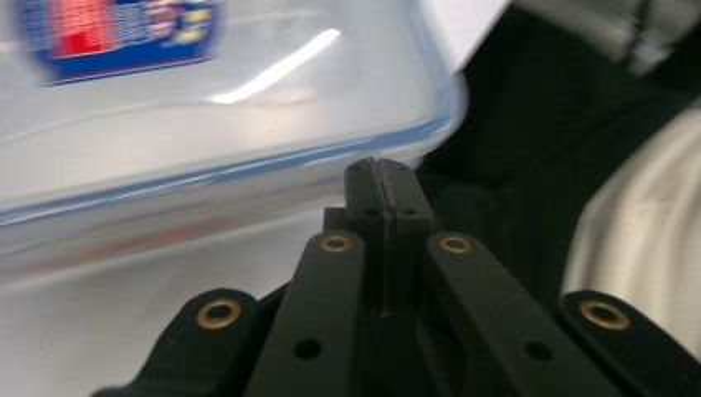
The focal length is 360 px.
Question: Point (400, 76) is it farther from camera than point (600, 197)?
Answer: no

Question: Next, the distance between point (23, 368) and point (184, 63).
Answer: 0.154 metres

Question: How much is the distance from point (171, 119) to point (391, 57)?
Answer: 0.122 metres

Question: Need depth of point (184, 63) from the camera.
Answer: 0.183 metres

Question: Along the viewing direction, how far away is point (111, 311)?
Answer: 0.164 metres

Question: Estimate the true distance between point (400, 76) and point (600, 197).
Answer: 0.204 metres

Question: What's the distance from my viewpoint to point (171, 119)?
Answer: 0.171 metres

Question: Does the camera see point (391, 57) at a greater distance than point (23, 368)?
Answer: yes

